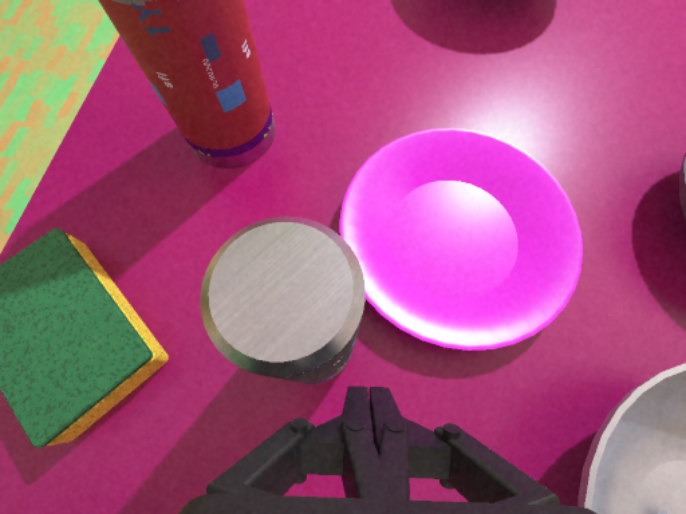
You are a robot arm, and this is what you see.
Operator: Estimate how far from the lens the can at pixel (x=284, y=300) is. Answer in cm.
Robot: Roughly 11.4 cm from the viewpoint.
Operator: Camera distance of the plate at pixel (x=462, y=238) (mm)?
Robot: It's about 262 mm away.
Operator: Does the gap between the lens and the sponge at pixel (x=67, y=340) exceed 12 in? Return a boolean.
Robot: False
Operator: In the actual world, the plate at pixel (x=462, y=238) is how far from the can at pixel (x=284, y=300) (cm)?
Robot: Roughly 18.2 cm.
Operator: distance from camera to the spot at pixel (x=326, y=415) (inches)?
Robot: About 8.9 in.
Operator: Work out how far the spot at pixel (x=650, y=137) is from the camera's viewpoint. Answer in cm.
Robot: Its depth is about 29.6 cm.
